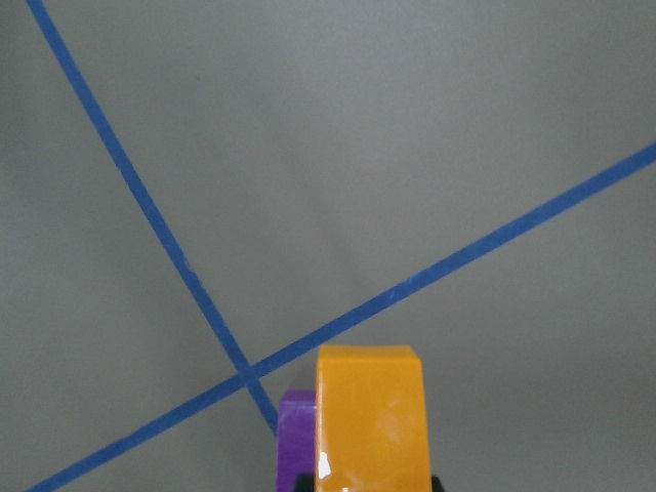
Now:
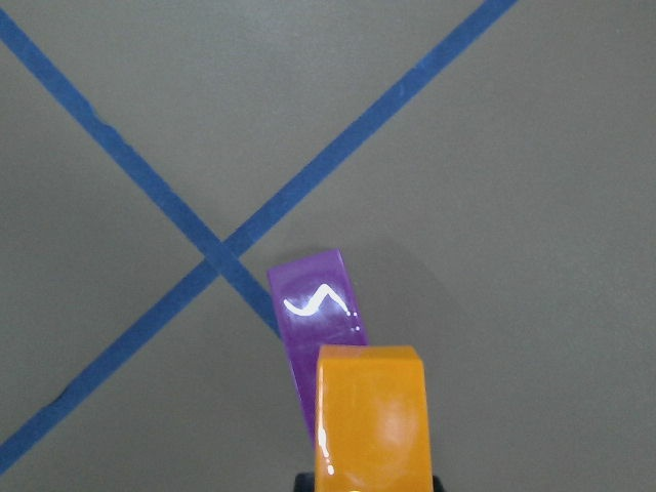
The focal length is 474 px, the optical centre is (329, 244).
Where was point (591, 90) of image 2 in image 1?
[528, 327]
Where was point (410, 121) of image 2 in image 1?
[393, 317]
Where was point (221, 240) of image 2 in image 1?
[250, 365]
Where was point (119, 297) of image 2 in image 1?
[179, 384]
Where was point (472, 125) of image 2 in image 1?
[435, 331]
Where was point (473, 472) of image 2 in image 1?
out of view
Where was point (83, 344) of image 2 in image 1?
[152, 407]
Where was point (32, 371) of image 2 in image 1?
[118, 415]
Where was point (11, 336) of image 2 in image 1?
[110, 390]
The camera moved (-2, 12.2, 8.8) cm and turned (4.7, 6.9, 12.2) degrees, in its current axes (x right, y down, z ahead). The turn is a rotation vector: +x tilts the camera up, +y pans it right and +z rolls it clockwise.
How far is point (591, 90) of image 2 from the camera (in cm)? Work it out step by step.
In image 1: (528, 327)
Lens distortion: small
Corrected for the turn = (528, 327) rotated by (-4.7, -6.9, -12.2) degrees = (483, 326)
Parallax in y = 326 - 90 = 236 px
Pixels from centre = 326 - 244 = 82 px
Depth = (focal length · move down - pixels from centre · move ahead) / parallax = (474 · 12.2 - 82 · 8.8) / 236 = (5782.8 - 721.6) / 236 = 5061.2 / 236 = 21.4 cm
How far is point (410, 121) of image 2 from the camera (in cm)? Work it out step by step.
In image 1: (393, 317)
Lens distortion: small
Corrected for the turn = (393, 317) rotated by (-4.7, -6.9, -12.2) degrees = (355, 347)
Parallax in y = 347 - 121 = 226 px
Pixels from centre = 347 - 244 = 103 px
Depth = (focal length · move down - pixels from centre · move ahead) / parallax = (474 · 12.2 - 103 · 8.8) / 226 = (5782.8 - 906.4) / 226 = 4876.4 / 226 = 21.6 cm
